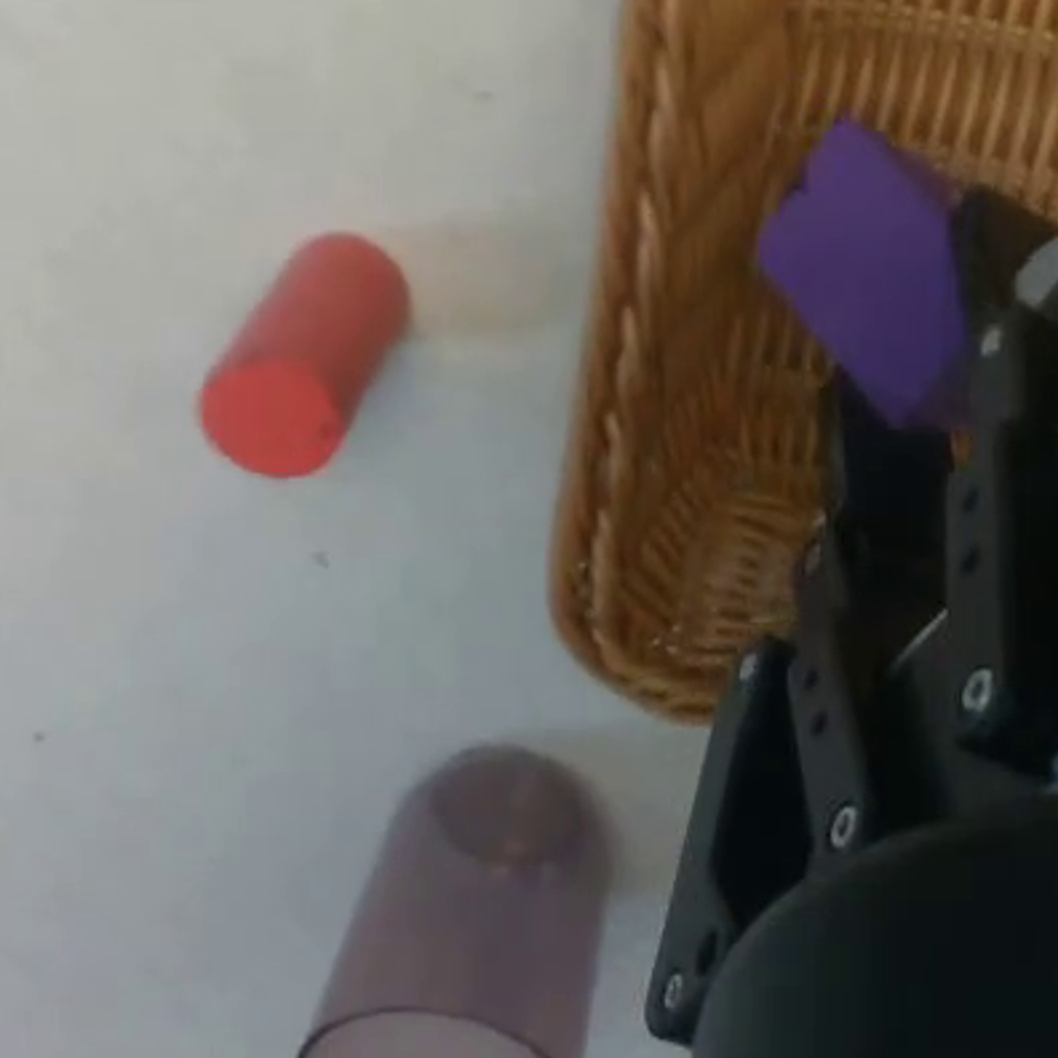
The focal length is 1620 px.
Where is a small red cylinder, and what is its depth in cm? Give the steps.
Location: (284, 391)
Endpoints: (251, 317), (362, 391)
Span in the image = √((362 − 251)² + (391 − 317)²) = 133 px
Physical span ≈ 2.7 cm
Distance = focal length × physical span / span in the image = 1620 × 2.7 / 133 = 32.9 cm
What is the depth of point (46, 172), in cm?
36.8
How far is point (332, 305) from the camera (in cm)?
34.7
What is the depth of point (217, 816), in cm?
48.8
